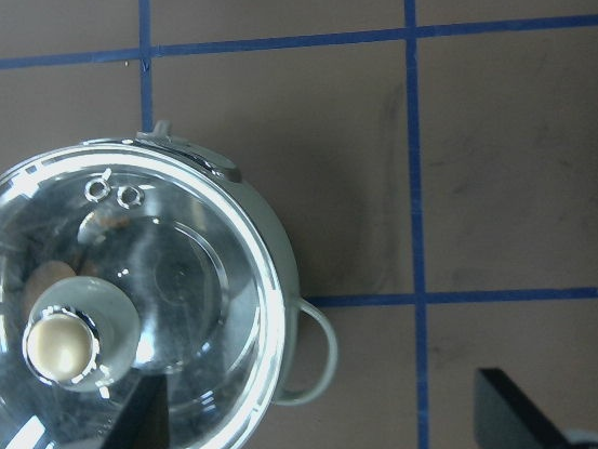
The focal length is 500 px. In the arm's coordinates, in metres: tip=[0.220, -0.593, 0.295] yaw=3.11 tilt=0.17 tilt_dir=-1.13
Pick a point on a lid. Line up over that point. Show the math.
Lid: pixel (109, 303)
Spot straight below the gripper: (320, 281)
Offset right in the image: about -0.122 m
Offset up in the image: about 0.006 m (measured in the arm's xy plane; from this camera angle, the point appears below the landing spot)
Image right, in the arm's axes = (cos(yaw), sin(yaw)) = (cos(3.11), sin(3.11)) = (-1.000, 0.032)
Image up, in the arm's axes = (-sin(yaw), cos(yaw)) = (-0.032, -1.000)
Move = offset right * image right + offset up * image up = -0.122 * (-1.000, 0.032) + 0.006 * (-0.032, -1.000) = (0.122, -0.010) m
Target = tip + move = (0.220, -0.593) + (0.122, -0.010) = (0.342, -0.603) m
Length of the move = sqrt(0.122^2 + (-0.010)^2) = 0.122 m
Already lined up (within 0.02 m)? 0.122 >= 0.02, so no
